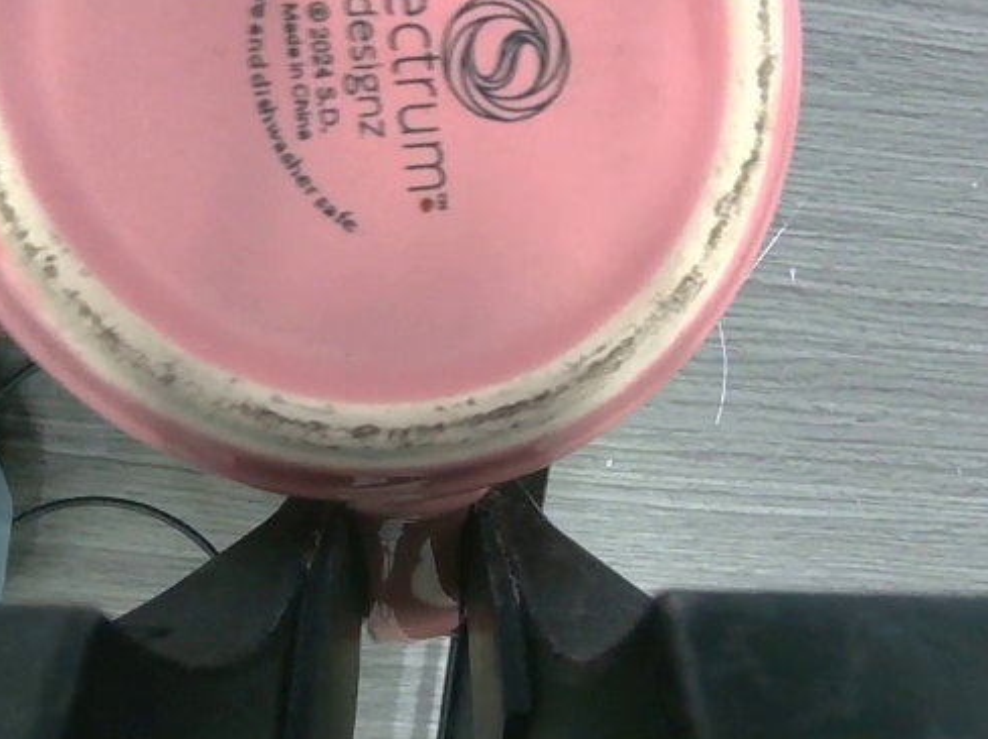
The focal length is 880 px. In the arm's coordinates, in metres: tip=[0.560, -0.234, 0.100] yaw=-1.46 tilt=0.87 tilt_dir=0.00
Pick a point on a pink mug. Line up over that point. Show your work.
Pink mug: pixel (352, 134)
Spot straight below the gripper: (411, 477)
Gap right in the image ≈ -0.012 m
Gap up in the image ≈ 0.042 m
Image right, in the arm's axes = (cos(yaw), sin(yaw)) = (cos(-1.46), sin(-1.46)) = (0.111, -0.994)
Image up, in the arm's axes = (-sin(yaw), cos(yaw)) = (0.994, 0.111)
Move = gap right * image right + gap up * image up = -0.012 * (0.111, -0.994) + 0.042 * (0.994, 0.111) = (0.040, 0.017) m
Target = tip + move = (0.560, -0.234) + (0.040, 0.017) = (0.600, -0.217) m
Length of the move = sqrt(0.040^2 + 0.017^2) = 0.043 m
Already lined up (within 0.02 m)? 0.043 >= 0.02, so no
